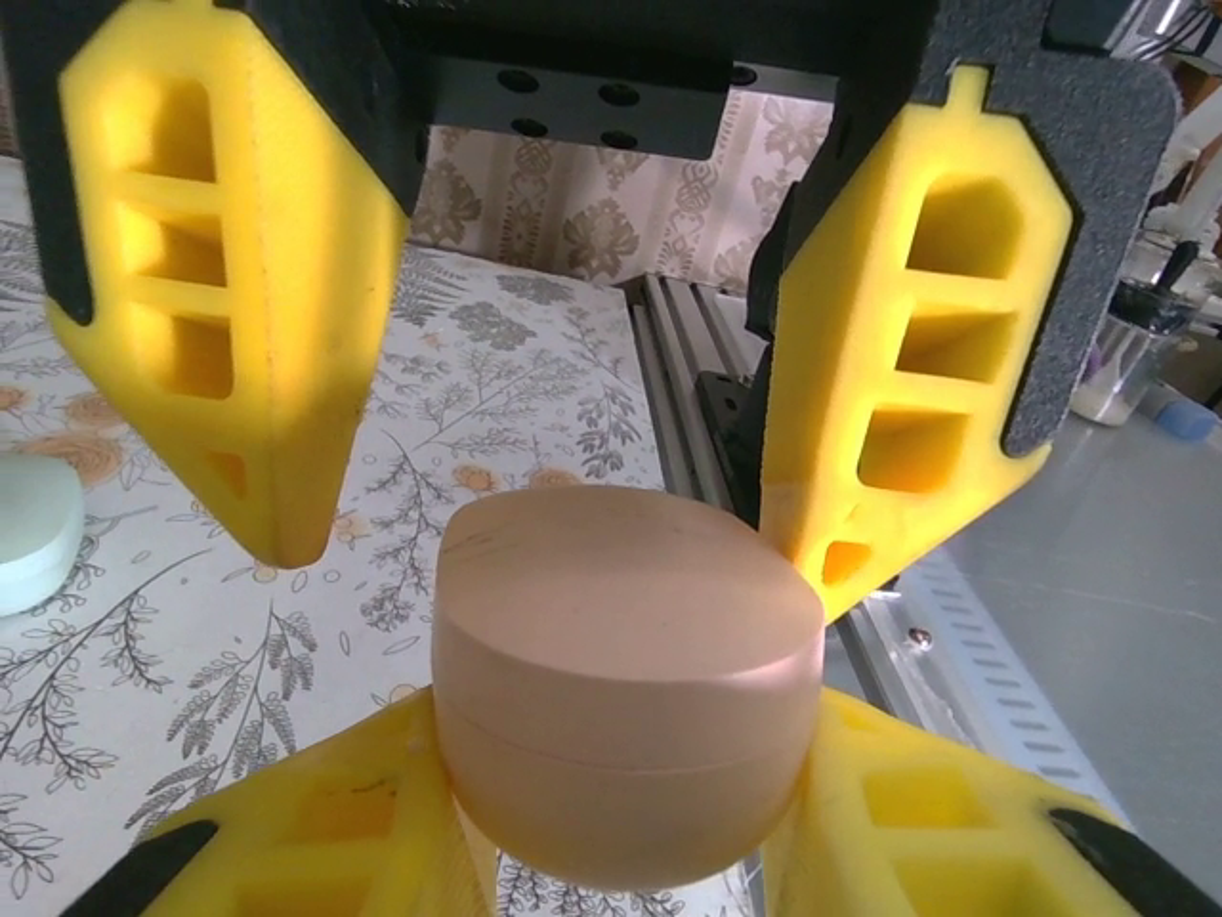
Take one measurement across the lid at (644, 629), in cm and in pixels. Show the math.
Physical span ≈ 3.6 cm
Edge pixels: (436, 615), (821, 641)
Apparent span = √((821 − 436)² + (641 − 615)²) = 386 px
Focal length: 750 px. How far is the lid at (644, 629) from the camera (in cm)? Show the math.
Depth = focal length × physical span / apparent span = 750 × 3.6 / 386 = 7.0 cm
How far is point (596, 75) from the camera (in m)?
0.108
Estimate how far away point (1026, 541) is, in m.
0.428
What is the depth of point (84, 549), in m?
0.256
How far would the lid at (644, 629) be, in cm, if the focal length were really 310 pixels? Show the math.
Depth = focal length × physical span / apparent span = 310 × 3.6 / 386 = 2.9 cm
